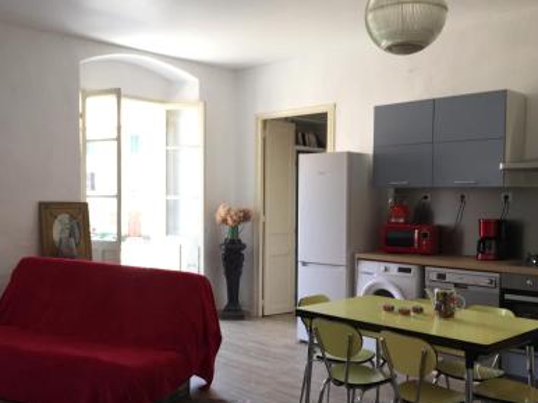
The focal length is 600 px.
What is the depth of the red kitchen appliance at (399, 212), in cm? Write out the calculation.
Edges: (398, 201), (398, 223)
Real size: about 18.7 cm
Size in the image = 223 - 201 = 22 px
Depth = focal length * real size / size in the image = 600 * 18.7 / 22 = 510.0 cm
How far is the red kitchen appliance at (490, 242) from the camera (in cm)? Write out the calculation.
Edges: (490, 218), (490, 260)
Real size: about 33.2 cm
Size in the image = 260 - 218 = 42 px
Depth = focal length * real size / size in the image = 600 * 33.2 / 42 = 474.3 cm
